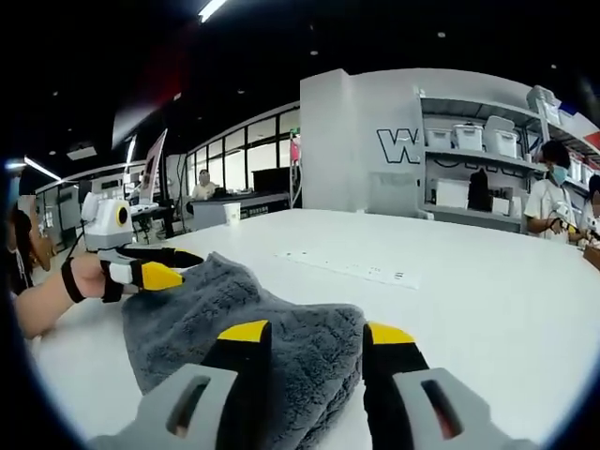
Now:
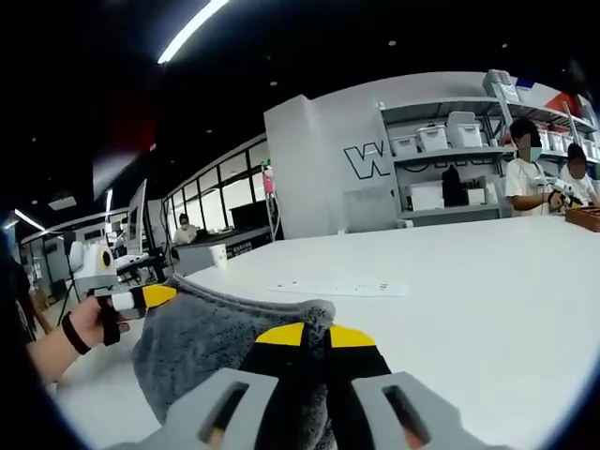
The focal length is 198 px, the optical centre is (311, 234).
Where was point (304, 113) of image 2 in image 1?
[341, 88]
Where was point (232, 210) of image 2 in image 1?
[254, 172]
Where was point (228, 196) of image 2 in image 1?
[252, 158]
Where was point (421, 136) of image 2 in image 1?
[457, 132]
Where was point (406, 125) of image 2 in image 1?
[444, 118]
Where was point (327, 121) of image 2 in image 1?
[364, 99]
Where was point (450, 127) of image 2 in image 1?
[488, 130]
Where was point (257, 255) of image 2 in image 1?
[272, 220]
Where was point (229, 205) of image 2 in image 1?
[252, 167]
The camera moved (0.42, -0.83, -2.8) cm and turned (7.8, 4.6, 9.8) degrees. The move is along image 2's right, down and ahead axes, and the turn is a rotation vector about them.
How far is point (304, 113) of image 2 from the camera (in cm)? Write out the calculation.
Match in image 1: (341, 88)
Lens distortion: too large to triangulate
Depth ≈ 238.5 cm
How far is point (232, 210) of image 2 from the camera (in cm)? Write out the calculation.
Match in image 1: (254, 172)
Lens distortion: small
Without the rotation = (254, 172) rotated by (-7.8, -4.6, -9.8) degrees = (231, 211)
Parallax in x = 231 - 232 = -1 px, too small to triangulate
Depth ≈ 394.7 cm
